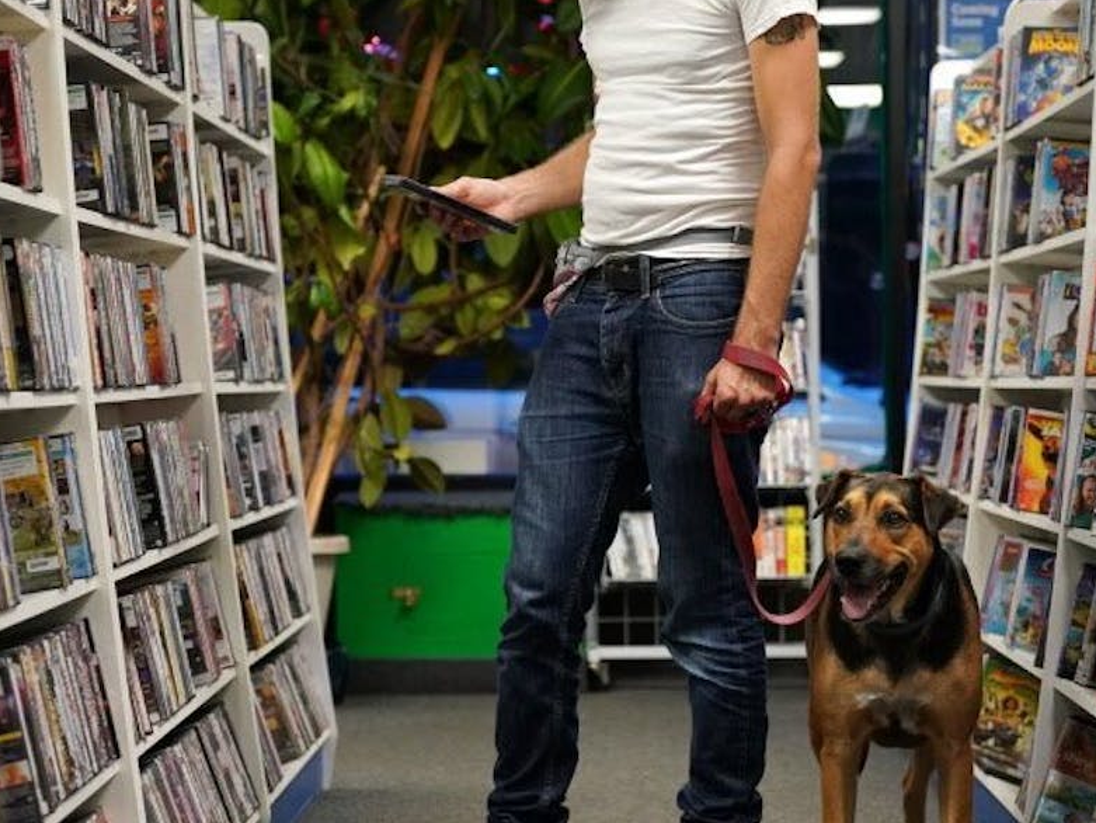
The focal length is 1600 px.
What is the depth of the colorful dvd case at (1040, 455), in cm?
320.7
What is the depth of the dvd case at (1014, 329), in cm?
361.9
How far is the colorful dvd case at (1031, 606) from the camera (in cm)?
319.9
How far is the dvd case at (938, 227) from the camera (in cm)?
445.7
